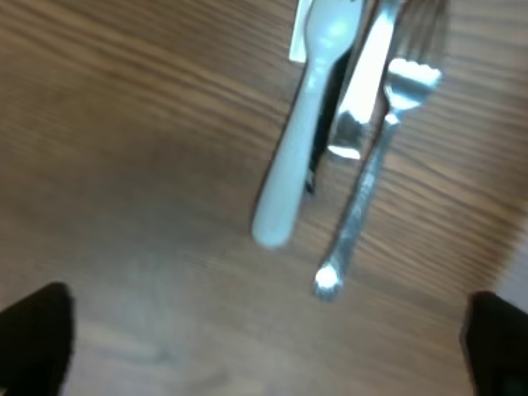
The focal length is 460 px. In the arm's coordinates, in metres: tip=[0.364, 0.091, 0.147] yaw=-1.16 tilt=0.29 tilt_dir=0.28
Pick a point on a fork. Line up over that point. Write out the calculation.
Fork: pixel (337, 3)
Spot straight below the gripper: (258, 159)
Offset right in the image ≈ 0.039 m
Offset up in the image ≈ 0.081 m
Image right, in the arm's axes = (cos(yaw), sin(yaw)) = (cos(-1.16), sin(-1.16)) = (0.399, -0.917)
Image up, in the arm's axes = (-sin(yaw), cos(yaw)) = (0.917, 0.399)
Move = offset right × image right + offset up × image up = 0.039 × (0.399, -0.917) + 0.081 × (0.917, 0.399) = (0.090, -0.003) m
New position = tip + move = (0.364, 0.091) + (0.090, -0.003) = (0.454, 0.088) m
Distance to move = √(0.090² + (-0.003)²) = 0.090 m
Lined up already (within 0.02 m)? 0.090 ≥ 0.02, so no
